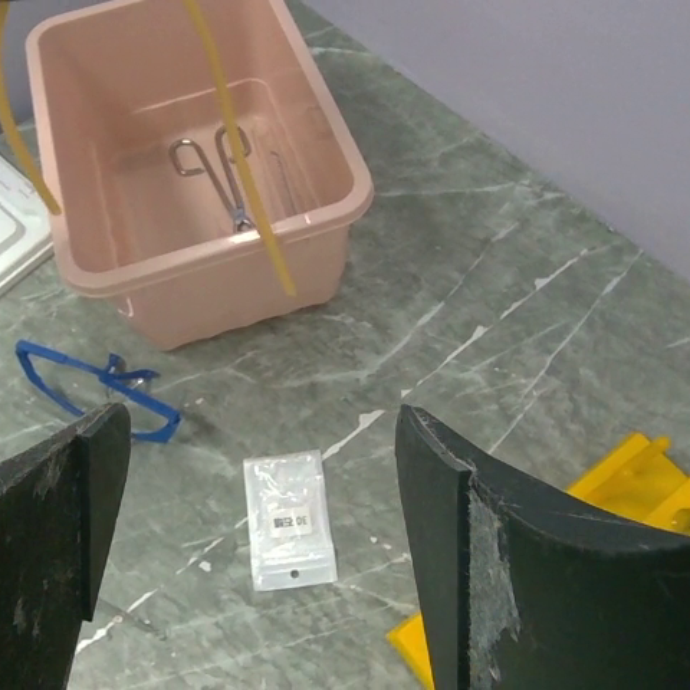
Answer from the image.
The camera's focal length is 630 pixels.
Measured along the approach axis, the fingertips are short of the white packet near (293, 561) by 8 cm.
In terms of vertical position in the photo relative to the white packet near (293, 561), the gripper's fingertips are further up.
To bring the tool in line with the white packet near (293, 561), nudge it right.
